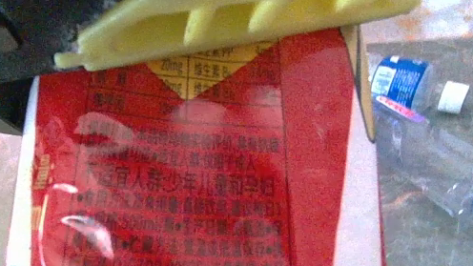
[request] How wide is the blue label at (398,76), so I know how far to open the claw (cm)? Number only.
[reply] 4.5
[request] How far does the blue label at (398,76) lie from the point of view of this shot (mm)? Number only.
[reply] 400
